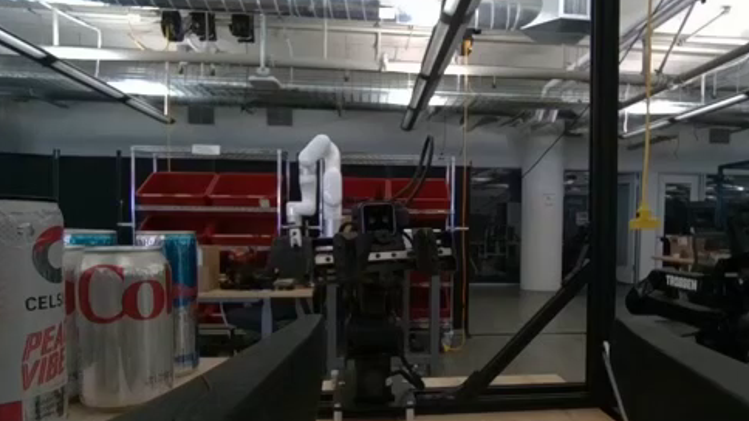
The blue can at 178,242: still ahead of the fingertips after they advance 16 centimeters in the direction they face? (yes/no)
yes
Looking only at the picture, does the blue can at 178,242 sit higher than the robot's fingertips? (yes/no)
yes
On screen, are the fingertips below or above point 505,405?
above
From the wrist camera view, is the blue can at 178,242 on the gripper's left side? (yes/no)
yes
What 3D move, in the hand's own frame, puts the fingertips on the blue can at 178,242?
left by 24.8 centimeters, then down by 8.9 centimeters, then forward by 34.0 centimeters
